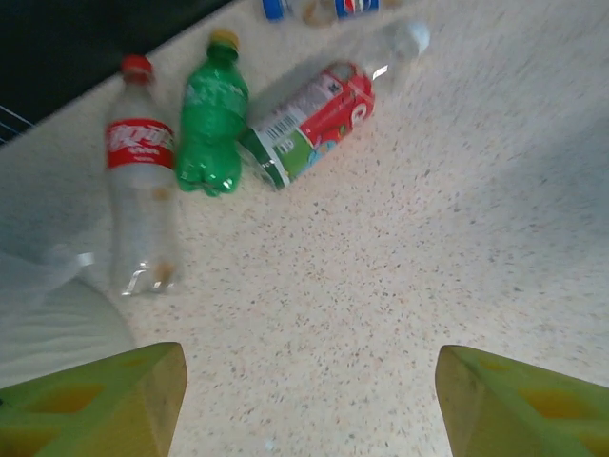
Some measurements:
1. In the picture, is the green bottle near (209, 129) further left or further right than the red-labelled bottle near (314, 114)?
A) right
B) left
B)
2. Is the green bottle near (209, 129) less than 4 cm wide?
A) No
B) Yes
A)
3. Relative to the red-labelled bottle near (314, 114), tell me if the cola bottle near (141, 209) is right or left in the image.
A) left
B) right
A)
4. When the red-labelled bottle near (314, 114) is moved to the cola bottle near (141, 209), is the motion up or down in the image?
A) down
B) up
A)
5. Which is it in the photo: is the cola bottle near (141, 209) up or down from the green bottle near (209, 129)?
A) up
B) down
B)
